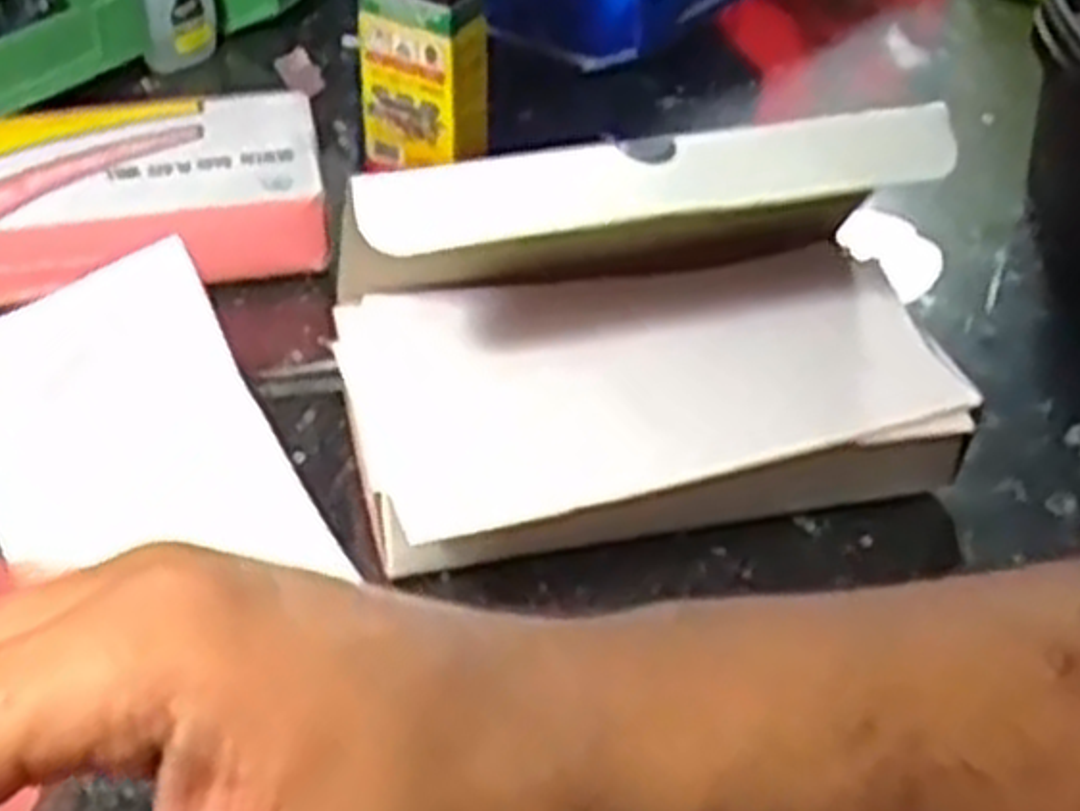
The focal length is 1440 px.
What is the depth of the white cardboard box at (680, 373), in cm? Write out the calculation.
Opposite edges: (362, 483), (981, 393)
Physical size ≈ 15.8 cm
Apparent size = √((981 - 362)² + (483 - 393)²) = 626 px
Distance from the camera = focal length · physical size / apparent size = 1440 · 15.8 / 626 = 36.3 cm
